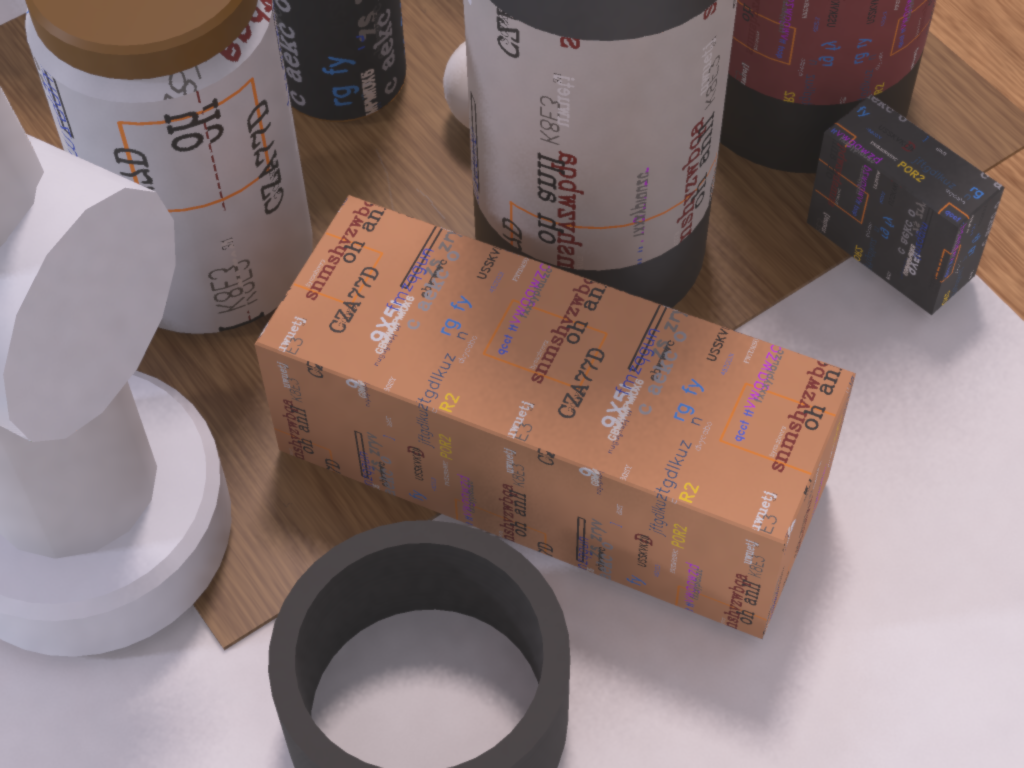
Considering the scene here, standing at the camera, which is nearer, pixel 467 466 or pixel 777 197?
pixel 467 466

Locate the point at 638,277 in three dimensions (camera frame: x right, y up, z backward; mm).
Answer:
(45, 38, -655)

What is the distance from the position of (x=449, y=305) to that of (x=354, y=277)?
0.111 ft

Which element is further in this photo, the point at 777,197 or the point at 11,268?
the point at 777,197

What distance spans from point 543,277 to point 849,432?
13.2cm

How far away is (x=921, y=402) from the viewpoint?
665 mm

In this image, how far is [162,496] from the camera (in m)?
0.604

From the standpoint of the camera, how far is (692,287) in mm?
691

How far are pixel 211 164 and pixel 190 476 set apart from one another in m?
0.103

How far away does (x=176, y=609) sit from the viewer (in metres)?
0.610

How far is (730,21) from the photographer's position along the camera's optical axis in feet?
1.909

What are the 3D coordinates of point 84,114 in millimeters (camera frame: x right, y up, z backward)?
(-135, 85, -581)

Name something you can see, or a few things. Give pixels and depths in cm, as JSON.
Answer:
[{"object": "box", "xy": [902, 203], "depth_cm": 65.3}]

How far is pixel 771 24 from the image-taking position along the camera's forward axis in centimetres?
66.0

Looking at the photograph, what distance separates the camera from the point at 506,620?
0.605 meters

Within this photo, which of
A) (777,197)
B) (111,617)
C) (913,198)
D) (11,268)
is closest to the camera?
(11,268)

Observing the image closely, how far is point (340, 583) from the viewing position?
22.93 inches

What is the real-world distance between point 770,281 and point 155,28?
0.836ft
